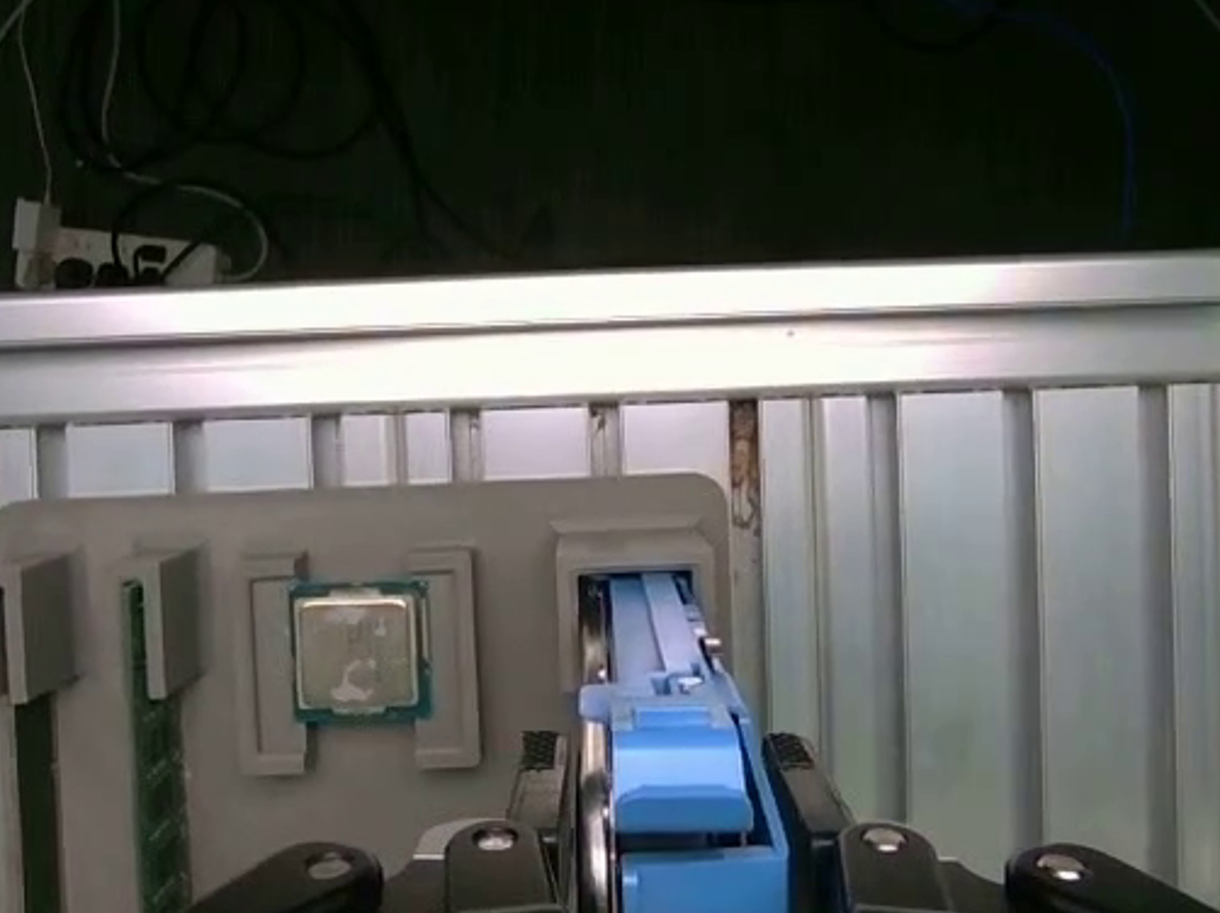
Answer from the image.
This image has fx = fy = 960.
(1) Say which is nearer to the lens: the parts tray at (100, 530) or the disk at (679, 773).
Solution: That's the disk.
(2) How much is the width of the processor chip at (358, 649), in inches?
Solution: That'd be about 1.4 inches.
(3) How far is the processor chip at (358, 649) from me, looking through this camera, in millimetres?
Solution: 255 millimetres or so.
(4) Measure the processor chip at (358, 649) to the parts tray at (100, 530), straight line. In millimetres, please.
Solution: My estimate is 81 millimetres.
